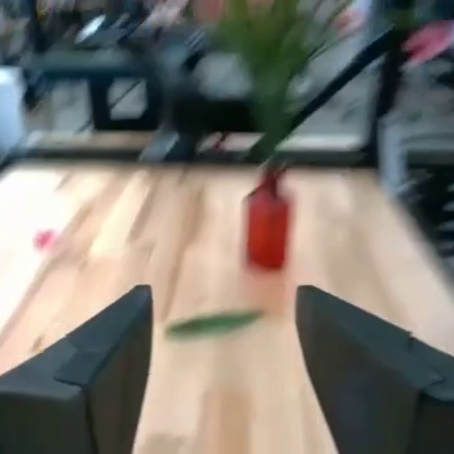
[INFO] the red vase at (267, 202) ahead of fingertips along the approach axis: 36.1 centimeters
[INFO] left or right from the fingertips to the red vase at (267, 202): Right
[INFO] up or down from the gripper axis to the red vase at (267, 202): Down
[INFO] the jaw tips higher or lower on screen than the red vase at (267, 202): Lower
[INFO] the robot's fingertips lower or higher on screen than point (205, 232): Lower
